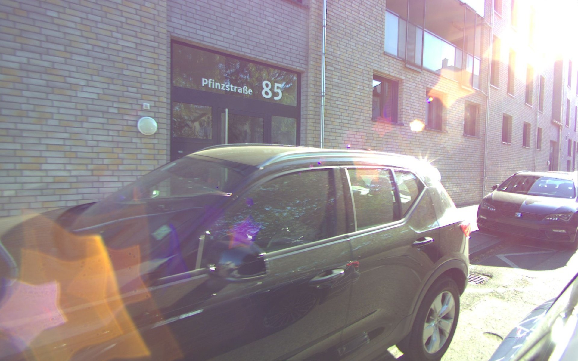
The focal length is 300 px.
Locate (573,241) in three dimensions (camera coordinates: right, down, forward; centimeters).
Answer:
(571, 122, 593)

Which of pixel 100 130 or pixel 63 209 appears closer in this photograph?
pixel 63 209

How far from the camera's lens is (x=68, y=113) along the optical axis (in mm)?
4054

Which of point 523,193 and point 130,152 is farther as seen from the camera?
point 523,193

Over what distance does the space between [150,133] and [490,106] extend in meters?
12.7

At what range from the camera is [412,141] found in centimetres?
896

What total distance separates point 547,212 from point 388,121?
3.92 m

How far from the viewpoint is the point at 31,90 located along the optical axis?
382cm

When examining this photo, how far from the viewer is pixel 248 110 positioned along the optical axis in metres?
5.88

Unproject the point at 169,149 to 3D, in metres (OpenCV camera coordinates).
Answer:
(-1.95, -0.44, 5.05)

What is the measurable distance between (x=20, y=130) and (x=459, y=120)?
11857mm

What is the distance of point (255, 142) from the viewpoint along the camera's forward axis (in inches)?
112

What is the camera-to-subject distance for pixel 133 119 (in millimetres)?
4481

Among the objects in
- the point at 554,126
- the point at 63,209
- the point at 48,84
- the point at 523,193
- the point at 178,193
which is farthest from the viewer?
the point at 554,126

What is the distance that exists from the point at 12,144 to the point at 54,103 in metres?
0.69

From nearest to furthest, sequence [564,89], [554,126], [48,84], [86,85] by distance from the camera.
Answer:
[48,84], [86,85], [554,126], [564,89]

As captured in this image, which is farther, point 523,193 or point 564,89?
point 564,89

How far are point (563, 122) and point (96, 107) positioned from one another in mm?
27823

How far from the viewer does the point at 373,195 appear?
2.55m

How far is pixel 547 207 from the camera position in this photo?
19.4 feet

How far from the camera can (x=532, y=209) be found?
603 cm

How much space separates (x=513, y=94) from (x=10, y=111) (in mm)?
17454

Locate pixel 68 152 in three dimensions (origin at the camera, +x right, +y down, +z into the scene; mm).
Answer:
(-2940, -321, 4053)
